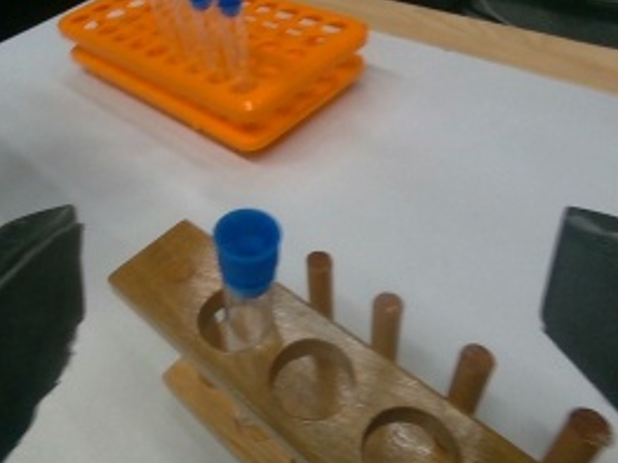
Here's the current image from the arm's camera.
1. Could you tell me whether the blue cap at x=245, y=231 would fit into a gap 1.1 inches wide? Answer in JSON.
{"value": true}
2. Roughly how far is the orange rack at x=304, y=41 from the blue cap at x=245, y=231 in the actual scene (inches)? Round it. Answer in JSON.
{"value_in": 10}
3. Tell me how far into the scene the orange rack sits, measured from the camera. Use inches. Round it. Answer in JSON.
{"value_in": 14}
